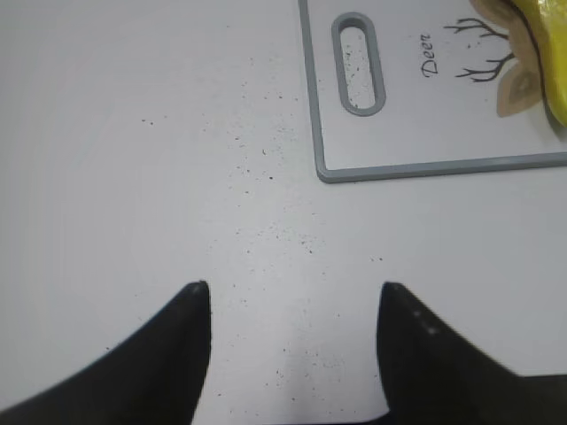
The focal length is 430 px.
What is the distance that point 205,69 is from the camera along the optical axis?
1.353ft

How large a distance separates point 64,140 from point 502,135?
0.38m

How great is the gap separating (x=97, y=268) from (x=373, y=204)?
22.9 cm

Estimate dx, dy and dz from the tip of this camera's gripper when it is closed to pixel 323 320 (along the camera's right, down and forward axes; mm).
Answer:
(26, 57, 203)

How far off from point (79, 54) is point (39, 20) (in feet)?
0.22

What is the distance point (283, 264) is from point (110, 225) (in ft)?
0.49

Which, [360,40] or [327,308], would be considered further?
[360,40]

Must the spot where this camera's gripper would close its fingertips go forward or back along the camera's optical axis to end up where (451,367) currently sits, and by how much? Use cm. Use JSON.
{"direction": "back", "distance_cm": 4.3}

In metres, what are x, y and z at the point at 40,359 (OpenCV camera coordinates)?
(-0.185, 0.120, 0.330)

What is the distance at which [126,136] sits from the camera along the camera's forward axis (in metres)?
0.39

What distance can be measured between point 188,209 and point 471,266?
0.23 metres

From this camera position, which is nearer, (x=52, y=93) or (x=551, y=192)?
(x=551, y=192)

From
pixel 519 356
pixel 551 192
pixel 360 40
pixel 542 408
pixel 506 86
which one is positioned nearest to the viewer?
pixel 542 408

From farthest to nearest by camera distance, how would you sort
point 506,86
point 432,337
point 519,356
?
point 506,86, point 519,356, point 432,337

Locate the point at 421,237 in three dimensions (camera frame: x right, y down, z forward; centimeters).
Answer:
(10.5, 3.0, 34.0)

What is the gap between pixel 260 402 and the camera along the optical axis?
12.08 inches

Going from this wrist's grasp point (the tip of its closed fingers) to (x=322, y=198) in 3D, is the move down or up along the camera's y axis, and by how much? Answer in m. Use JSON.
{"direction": "up", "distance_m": 0.033}

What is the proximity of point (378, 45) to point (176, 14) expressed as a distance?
7.97 inches

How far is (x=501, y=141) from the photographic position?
35.6 centimetres

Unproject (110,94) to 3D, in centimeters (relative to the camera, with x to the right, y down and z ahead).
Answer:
(-16.5, -9.9, 41.1)

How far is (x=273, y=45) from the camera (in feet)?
1.36

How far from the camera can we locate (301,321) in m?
0.32

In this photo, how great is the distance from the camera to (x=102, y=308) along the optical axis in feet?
1.11

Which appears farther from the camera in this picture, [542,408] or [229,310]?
[229,310]

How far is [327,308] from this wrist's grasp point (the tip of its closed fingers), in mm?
214

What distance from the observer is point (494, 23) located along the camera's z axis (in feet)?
1.29

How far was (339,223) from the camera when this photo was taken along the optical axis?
0.35 metres
